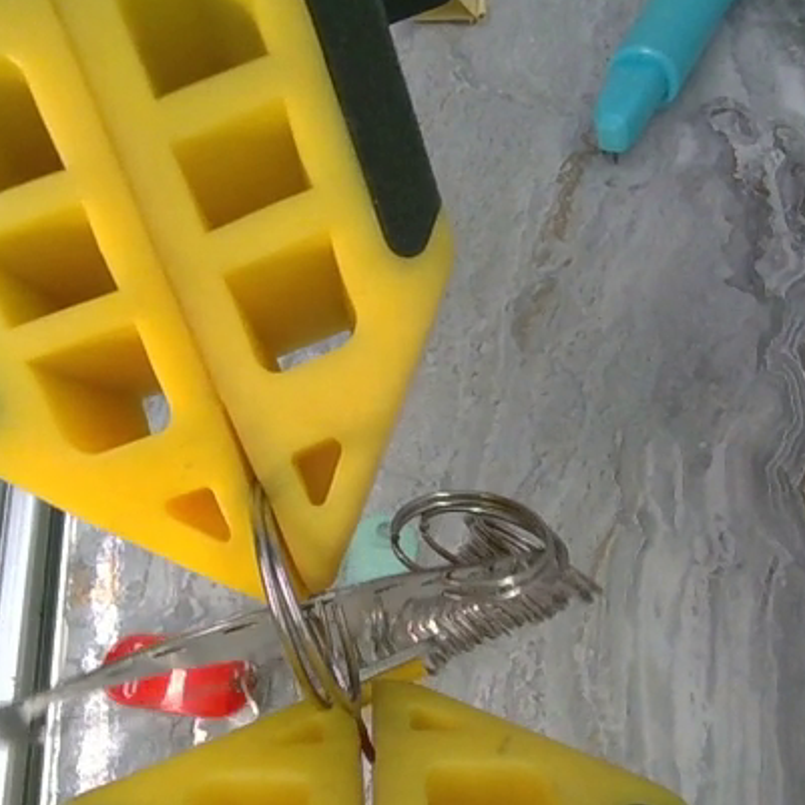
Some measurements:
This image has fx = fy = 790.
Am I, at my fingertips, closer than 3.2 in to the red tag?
No
